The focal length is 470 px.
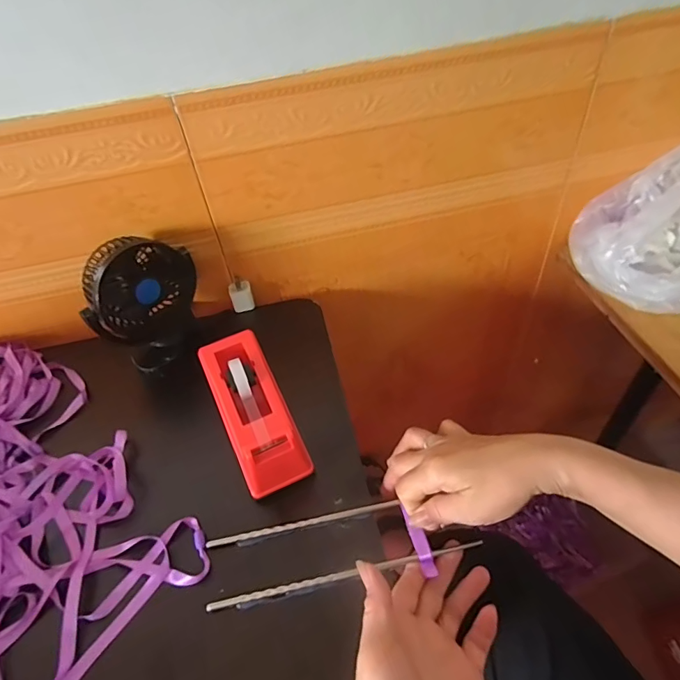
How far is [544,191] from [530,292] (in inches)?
7.04

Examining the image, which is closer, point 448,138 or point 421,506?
point 421,506

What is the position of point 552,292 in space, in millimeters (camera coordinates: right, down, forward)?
(336, -76, 737)

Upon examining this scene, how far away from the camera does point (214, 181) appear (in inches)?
19.83

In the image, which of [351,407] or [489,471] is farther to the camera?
[351,407]

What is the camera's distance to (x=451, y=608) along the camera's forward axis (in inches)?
14.20

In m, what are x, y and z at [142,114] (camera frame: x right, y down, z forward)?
(-0.189, -0.215, 0.445)

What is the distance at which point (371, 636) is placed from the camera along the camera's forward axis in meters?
0.294

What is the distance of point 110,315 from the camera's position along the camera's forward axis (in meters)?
0.484

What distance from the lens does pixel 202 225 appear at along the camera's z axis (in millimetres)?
538

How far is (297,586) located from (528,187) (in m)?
0.540

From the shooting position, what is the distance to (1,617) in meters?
0.372

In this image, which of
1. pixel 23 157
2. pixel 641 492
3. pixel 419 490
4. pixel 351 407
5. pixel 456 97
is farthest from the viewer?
pixel 351 407

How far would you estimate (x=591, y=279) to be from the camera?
0.599 m

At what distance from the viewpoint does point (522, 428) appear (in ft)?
3.424

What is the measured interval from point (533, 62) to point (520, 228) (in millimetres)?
218

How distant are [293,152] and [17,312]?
392 millimetres

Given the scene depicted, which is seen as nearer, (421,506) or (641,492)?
(641,492)

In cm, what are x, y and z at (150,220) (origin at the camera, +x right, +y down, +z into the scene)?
(-21.1, -13.4, 52.1)

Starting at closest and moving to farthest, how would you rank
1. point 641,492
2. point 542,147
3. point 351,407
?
point 641,492, point 542,147, point 351,407

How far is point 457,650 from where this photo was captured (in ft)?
1.071

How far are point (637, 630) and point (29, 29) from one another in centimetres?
131.5

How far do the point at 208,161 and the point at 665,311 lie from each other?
1.840 ft
